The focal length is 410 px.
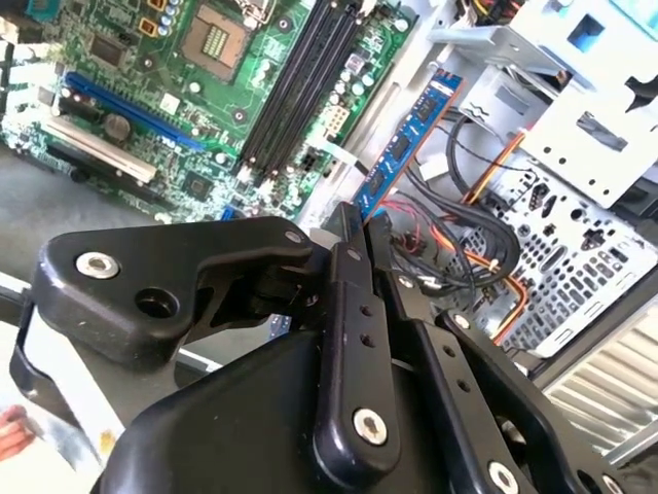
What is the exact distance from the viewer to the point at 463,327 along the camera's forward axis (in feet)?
0.38

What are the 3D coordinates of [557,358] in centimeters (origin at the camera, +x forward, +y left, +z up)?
(24.2, -13.8, -6.7)

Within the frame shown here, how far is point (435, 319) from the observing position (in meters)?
0.12

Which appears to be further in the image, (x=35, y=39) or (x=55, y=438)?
(x=55, y=438)

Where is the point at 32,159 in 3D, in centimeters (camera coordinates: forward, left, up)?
(33.7, 24.7, 7.3)

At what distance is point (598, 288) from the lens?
23.8cm

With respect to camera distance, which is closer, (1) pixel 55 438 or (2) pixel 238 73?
(2) pixel 238 73

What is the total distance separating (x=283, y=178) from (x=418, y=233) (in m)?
0.13

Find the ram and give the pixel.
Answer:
[411,135]

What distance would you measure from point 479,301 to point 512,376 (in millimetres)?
237

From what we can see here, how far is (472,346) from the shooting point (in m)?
0.11

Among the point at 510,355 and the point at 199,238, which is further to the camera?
the point at 510,355

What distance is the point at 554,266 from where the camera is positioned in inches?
10.82

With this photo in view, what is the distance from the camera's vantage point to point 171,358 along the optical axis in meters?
0.07

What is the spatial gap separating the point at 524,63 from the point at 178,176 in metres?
0.27

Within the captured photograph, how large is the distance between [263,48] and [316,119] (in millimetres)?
64

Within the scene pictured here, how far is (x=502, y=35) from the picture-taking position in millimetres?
183

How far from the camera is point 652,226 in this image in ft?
0.70
